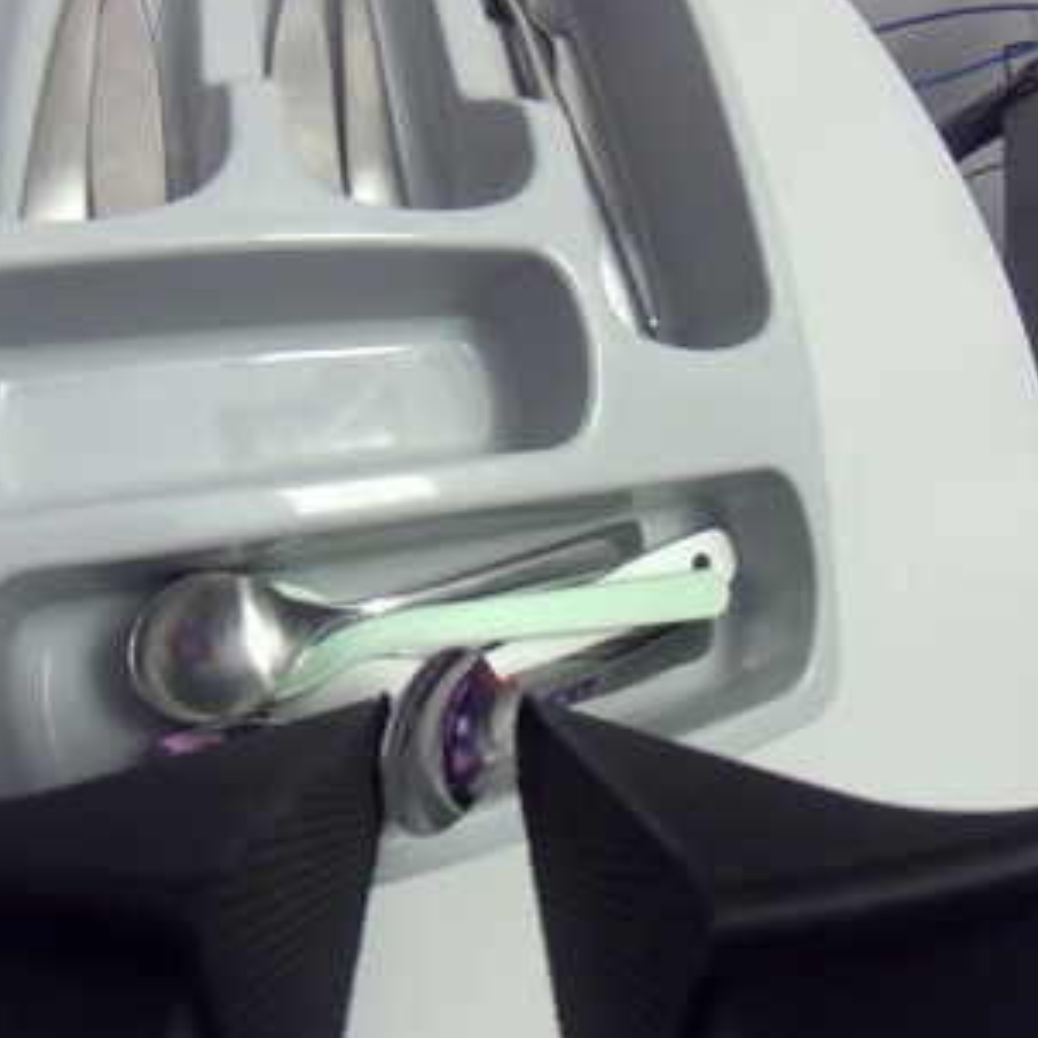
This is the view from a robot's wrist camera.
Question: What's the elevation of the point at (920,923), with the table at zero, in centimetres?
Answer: 14

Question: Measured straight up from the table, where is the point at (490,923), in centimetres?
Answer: 0

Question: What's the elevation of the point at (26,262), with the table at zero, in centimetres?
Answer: 4

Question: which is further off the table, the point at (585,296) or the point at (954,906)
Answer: point at (954,906)

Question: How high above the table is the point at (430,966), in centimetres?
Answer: 0

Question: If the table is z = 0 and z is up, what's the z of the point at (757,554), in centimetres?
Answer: 2

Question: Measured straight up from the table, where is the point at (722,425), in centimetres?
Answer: 4

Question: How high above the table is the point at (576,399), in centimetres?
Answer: 4

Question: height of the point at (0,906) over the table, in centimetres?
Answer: 12

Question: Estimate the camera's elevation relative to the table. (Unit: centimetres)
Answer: 17

